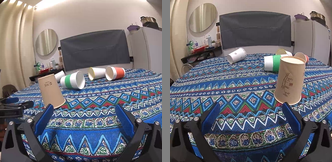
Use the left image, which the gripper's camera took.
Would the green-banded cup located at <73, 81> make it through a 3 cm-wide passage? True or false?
False

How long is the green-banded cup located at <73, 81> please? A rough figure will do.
11 cm

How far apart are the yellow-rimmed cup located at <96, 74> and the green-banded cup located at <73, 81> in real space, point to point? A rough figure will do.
16 cm

